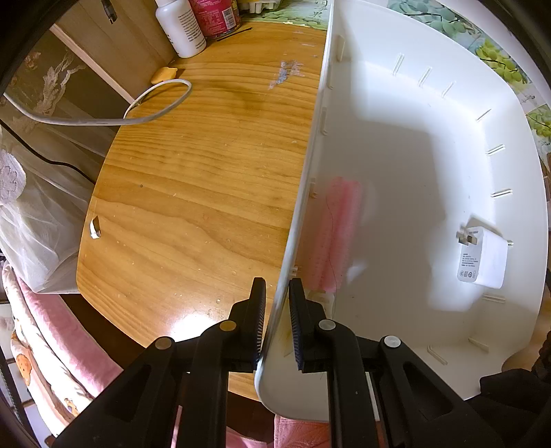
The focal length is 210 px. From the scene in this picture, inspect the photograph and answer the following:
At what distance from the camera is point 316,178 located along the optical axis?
0.166 metres

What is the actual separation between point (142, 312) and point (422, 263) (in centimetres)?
27.3

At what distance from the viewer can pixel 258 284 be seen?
10.5cm

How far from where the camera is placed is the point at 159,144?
0.606 feet

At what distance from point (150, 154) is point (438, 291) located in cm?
32.1

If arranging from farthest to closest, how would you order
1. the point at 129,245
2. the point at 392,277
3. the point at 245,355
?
the point at 129,245 → the point at 392,277 → the point at 245,355

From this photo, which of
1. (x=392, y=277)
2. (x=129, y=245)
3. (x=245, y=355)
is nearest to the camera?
(x=245, y=355)

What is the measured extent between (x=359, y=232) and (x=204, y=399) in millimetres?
155

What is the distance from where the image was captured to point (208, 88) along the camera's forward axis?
18.7 cm

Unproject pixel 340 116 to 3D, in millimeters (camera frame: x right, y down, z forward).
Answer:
(60, -106, 170)

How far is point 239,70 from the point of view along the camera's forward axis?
0.614 ft

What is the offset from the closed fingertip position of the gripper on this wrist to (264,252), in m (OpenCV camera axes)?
(-0.009, -0.017, 0.039)

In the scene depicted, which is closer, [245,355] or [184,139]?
[245,355]

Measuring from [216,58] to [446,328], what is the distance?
0.406 meters

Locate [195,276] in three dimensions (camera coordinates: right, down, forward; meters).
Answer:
(-0.070, 0.040, 0.171)

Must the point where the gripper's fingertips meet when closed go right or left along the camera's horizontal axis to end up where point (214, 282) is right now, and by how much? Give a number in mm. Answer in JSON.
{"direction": "left", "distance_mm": 52}

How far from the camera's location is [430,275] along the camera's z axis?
0.154 meters

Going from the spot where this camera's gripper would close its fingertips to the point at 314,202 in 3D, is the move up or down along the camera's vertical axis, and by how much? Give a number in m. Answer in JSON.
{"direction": "up", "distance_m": 0.057}

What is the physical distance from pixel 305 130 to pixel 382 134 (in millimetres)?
75

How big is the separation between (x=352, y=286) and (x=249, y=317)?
0.106 metres

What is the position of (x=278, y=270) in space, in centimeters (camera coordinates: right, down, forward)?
(0.2, 3.1, 16.6)

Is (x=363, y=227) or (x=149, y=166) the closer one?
(x=363, y=227)

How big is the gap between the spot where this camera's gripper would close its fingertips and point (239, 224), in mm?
65

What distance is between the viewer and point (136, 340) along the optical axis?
0.169 metres

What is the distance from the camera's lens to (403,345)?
2.41 inches

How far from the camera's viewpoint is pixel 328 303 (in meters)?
0.153
